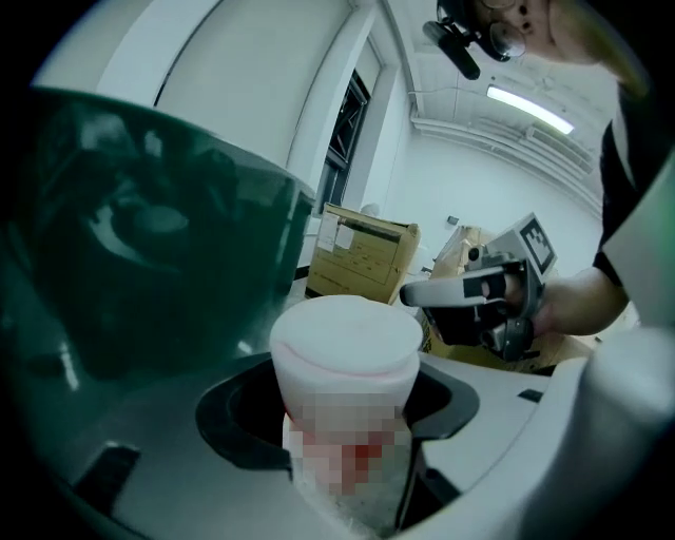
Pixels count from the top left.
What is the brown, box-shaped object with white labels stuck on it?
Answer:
It is a cardboard box.
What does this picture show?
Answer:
A fisheye view of an indoor room shows a white-topped object with a pixelated patch in the foreground, a large dark green shape on the left, and a person holding a gripper-like device near cardboard boxes.
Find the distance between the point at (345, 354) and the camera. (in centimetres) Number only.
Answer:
6.3
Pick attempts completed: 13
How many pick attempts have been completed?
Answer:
13 pick attempts
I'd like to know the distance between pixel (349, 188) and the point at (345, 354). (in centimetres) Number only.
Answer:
180.9
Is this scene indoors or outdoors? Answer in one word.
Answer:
Indoors
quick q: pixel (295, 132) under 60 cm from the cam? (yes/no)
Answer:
no
